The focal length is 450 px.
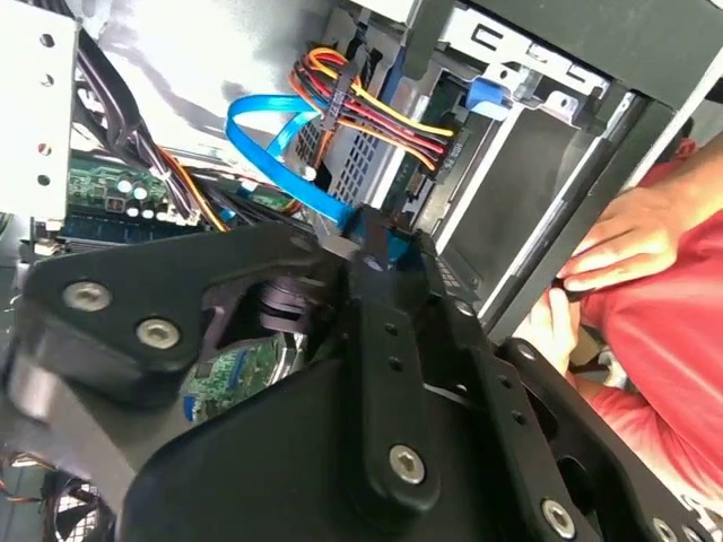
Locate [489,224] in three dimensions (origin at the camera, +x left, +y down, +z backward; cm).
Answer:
(-7.7, -2.7, -26.5)

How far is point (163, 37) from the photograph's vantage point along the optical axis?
0.262 metres

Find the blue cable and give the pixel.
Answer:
(272, 148)

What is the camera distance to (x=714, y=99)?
787 mm

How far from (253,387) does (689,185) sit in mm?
508

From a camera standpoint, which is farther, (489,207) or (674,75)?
(489,207)

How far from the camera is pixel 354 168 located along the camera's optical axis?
22.5cm

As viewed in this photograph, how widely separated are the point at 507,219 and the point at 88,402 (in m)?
0.228

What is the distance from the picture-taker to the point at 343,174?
0.235 meters

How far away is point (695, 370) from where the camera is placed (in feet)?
2.148

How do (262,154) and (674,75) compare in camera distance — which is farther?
(674,75)

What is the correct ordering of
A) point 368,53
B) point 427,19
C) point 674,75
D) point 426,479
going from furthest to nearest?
point 368,53, point 674,75, point 427,19, point 426,479

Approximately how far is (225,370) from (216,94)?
0.823ft

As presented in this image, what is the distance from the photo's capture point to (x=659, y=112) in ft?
0.620

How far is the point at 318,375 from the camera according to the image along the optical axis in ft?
0.264

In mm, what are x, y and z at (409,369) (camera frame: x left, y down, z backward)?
(-9, 18, -82)

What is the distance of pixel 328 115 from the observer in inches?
6.77

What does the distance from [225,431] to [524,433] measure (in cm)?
5.1
